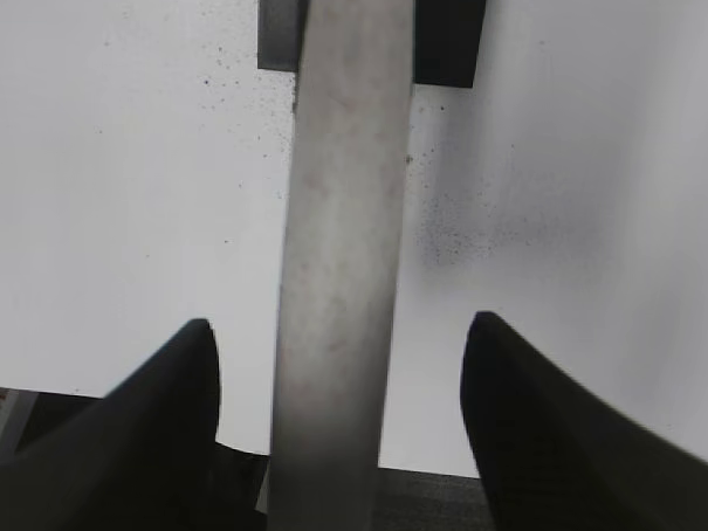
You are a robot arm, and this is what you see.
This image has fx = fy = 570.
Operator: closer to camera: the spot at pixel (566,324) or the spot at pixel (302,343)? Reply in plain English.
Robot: Weighing the spot at pixel (566,324) against the spot at pixel (302,343) for camera distance, the nearer is the spot at pixel (302,343).
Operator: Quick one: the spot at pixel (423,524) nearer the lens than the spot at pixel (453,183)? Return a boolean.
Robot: false
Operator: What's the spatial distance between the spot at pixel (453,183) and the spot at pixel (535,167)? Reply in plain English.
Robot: The real-world distance between the spot at pixel (453,183) and the spot at pixel (535,167) is approximately 31 millimetres.
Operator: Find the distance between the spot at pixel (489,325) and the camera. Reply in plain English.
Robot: Seen from the camera, the spot at pixel (489,325) lies at a depth of 111 millimetres.
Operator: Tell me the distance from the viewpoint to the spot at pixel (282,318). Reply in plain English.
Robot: The photo places the spot at pixel (282,318) at a depth of 87 millimetres.
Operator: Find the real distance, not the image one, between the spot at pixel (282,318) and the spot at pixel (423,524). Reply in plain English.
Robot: The distance separating the spot at pixel (282,318) and the spot at pixel (423,524) is roughly 1359 millimetres.
